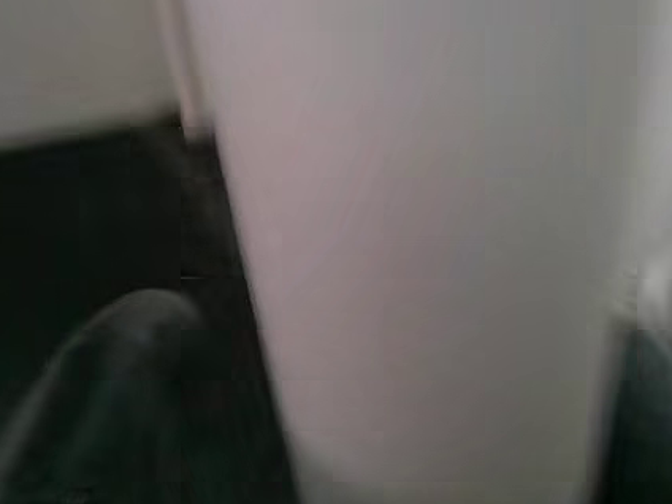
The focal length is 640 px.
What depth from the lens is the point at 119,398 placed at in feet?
0.219

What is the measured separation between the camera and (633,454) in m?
0.065

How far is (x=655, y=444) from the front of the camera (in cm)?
6.4

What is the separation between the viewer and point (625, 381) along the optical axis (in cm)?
6.5
